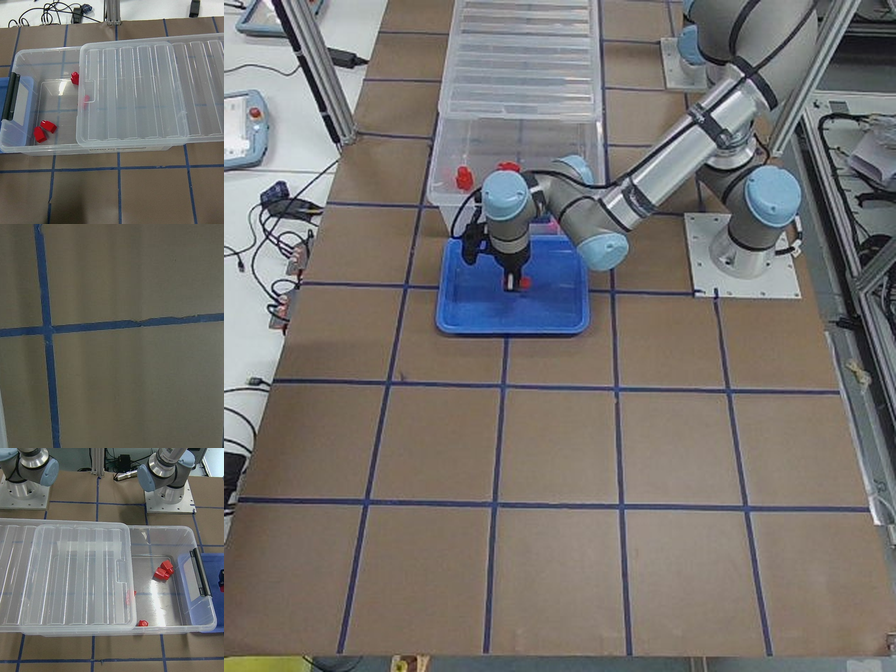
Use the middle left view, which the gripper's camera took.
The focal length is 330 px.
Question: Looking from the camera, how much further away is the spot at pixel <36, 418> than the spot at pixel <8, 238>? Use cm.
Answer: 6 cm

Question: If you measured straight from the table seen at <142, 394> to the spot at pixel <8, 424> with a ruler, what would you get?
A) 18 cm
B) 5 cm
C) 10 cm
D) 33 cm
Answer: A

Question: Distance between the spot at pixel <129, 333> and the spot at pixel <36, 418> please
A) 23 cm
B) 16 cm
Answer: B

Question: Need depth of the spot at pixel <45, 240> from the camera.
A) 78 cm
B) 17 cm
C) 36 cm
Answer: C

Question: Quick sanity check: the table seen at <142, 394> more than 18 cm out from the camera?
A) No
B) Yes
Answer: B

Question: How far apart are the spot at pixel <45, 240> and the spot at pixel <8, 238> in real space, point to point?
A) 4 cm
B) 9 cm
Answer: A

